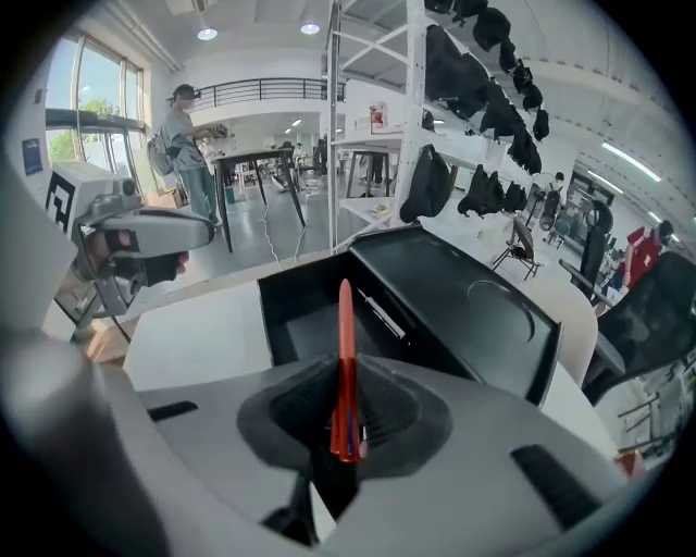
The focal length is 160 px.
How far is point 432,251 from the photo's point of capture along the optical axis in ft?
0.666

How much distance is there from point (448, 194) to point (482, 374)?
529 mm

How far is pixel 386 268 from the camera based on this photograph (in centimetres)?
17.9

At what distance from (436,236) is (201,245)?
29.9 centimetres

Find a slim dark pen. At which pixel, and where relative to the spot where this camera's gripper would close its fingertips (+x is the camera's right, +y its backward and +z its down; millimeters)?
(381, 314), offset (47, -83, -7)

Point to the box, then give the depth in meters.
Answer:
[288, 310], 0.207 meters

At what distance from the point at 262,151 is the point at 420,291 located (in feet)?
4.842

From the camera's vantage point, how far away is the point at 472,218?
0.799m

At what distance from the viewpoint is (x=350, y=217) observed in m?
1.783

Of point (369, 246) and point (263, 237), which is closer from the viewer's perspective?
point (369, 246)

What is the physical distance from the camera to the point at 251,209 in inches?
82.55

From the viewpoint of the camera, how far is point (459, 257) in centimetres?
19.4

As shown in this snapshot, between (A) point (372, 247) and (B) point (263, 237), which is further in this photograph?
(B) point (263, 237)

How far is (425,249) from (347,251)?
4.15 inches

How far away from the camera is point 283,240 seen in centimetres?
138.7

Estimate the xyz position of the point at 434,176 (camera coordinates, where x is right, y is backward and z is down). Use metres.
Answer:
(0.261, -0.413, -0.296)

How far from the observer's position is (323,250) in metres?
1.281

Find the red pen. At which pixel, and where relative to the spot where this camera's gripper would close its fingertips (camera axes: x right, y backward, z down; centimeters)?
(345, 360), offset (0.6, -0.9, 1.1)

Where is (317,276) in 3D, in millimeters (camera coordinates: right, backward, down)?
(-39, -210, 1)

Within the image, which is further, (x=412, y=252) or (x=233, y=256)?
(x=233, y=256)
